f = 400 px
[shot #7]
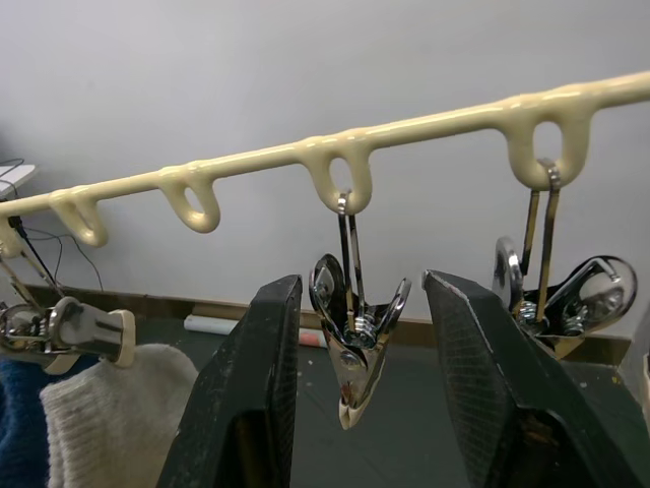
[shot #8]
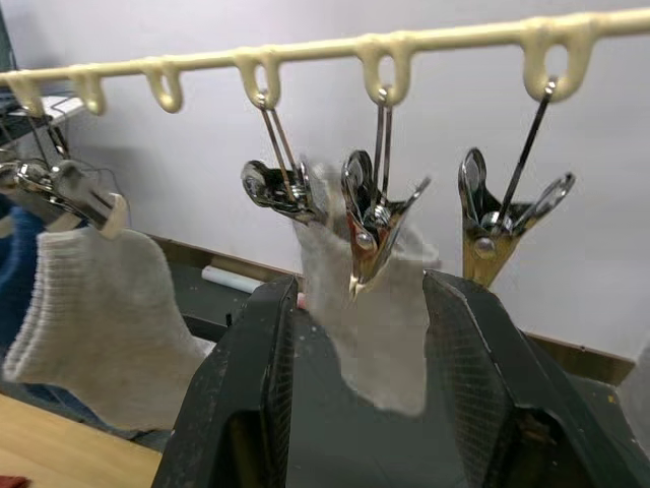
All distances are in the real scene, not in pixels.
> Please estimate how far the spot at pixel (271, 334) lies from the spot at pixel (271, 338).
Approx. 0.001m.
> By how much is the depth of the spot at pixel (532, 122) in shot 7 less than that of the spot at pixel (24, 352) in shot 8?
0.082m.
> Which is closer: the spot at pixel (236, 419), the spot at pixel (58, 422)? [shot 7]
The spot at pixel (236, 419).
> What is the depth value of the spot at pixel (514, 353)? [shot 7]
Approx. 0.066m.
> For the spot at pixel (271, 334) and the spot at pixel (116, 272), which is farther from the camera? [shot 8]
The spot at pixel (116, 272).
